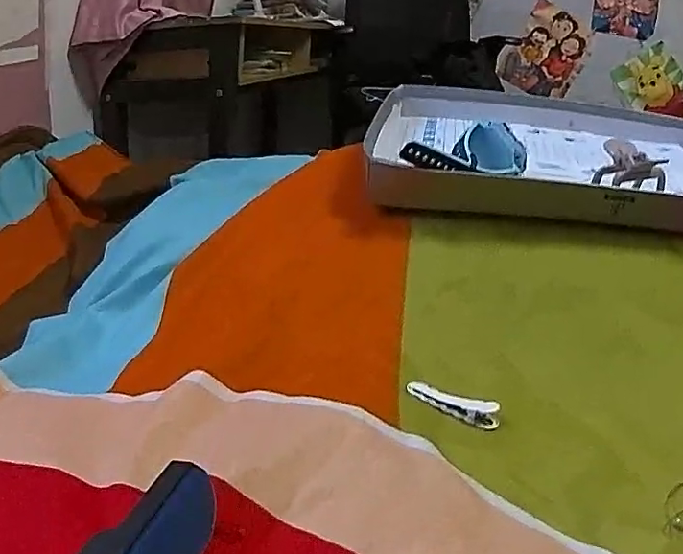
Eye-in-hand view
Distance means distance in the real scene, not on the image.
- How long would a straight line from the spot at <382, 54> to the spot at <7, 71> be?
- About 51.9 in, straight-line.
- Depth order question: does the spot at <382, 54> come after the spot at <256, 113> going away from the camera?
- no
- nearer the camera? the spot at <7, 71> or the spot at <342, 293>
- The spot at <342, 293>, by the look of it.
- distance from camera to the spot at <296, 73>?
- It's 65.3 in away.
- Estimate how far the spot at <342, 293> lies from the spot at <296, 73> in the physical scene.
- approx 55.6 in
